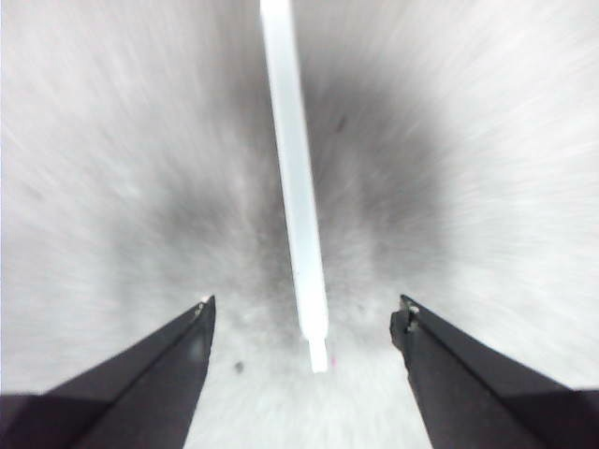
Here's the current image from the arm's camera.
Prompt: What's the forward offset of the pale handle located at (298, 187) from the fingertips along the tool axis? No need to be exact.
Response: 3 inches.

